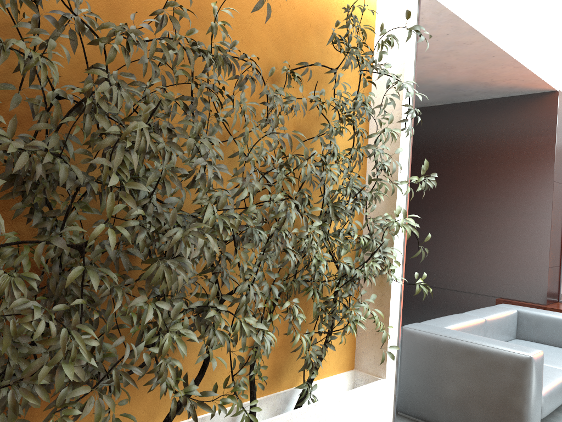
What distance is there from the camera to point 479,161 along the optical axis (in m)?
6.01

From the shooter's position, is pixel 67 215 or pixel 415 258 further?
pixel 415 258

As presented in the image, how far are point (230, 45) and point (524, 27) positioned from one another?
372 centimetres

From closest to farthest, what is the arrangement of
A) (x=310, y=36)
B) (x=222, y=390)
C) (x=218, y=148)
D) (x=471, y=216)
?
(x=218, y=148) < (x=222, y=390) < (x=310, y=36) < (x=471, y=216)

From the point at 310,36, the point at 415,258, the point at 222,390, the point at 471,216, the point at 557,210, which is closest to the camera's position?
the point at 222,390

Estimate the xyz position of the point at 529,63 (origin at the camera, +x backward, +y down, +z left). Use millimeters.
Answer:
(-4774, -1445, -2436)

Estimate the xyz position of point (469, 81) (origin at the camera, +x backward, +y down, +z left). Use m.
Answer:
(-5.31, -1.41, -2.06)

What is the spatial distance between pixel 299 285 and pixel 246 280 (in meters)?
0.70

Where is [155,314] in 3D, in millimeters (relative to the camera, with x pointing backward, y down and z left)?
(-1679, 355, 433)

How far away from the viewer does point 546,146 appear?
18.0 feet

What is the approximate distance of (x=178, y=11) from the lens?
1808 mm

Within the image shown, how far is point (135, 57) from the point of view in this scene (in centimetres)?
210

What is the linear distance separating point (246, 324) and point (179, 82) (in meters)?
1.14

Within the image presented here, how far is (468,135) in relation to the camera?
20.1ft

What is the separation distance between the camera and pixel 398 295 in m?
3.22

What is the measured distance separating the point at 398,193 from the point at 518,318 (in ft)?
7.95

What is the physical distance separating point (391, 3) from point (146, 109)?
234 cm

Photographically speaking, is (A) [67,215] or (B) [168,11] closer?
(A) [67,215]

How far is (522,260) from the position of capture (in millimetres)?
5602

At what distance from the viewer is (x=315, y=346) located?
8.54 feet

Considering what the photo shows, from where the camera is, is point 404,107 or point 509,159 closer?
point 404,107

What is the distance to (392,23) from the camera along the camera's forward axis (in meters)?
3.25

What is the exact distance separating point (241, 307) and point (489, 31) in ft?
11.0
